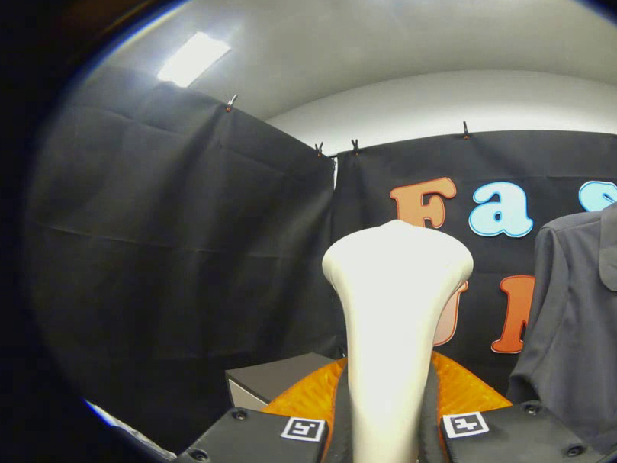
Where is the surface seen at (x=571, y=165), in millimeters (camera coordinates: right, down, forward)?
(958, -343, 523)

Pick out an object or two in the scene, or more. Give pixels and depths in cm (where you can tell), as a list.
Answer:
- dark grey collared shirt [615,332]
- cream plastic garment steamer [390,325]: 10.5 cm

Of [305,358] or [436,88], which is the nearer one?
[305,358]

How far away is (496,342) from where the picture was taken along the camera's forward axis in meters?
0.57

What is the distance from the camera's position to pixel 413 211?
0.95 metres

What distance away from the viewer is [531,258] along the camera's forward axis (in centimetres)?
57.3

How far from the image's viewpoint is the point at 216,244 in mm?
768

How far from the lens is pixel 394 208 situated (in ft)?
3.34

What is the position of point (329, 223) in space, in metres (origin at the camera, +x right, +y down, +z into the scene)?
(0.096, -0.046, 1.192)

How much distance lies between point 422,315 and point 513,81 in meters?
2.27

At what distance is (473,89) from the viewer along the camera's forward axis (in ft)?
4.32

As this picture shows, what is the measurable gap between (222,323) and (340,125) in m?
1.94

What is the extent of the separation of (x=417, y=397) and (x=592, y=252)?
0.29 metres

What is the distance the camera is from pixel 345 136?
74.32 inches

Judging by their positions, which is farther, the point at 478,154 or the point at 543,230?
the point at 478,154

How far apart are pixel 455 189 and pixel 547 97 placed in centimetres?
143.0

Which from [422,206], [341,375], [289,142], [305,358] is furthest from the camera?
[289,142]

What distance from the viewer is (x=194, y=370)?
24.30 inches
